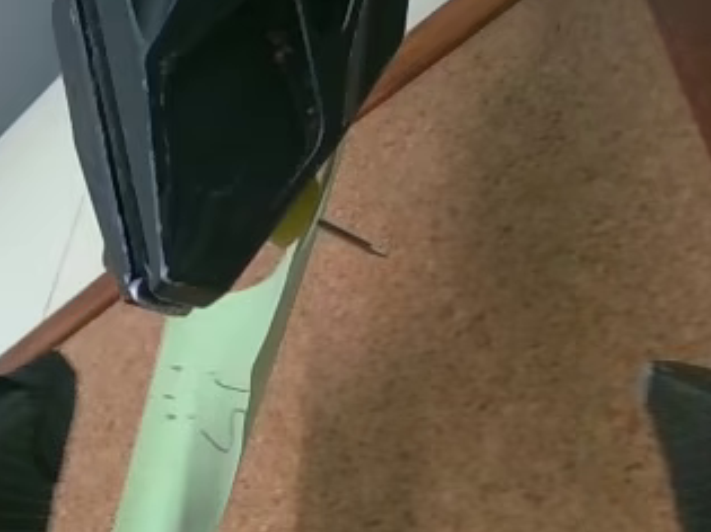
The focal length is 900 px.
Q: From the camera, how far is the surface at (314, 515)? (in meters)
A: Estimated at 0.160 m.
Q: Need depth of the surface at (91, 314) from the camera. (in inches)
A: The depth is 11.6 in.
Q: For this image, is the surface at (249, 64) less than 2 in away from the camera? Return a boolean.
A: false
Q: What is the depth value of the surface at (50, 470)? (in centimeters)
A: 9.1 cm or so.
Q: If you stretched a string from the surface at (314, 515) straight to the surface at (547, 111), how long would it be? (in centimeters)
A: Just about 8.9 cm.
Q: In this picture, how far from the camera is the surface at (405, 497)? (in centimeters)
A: I'd estimate 14.7 cm.
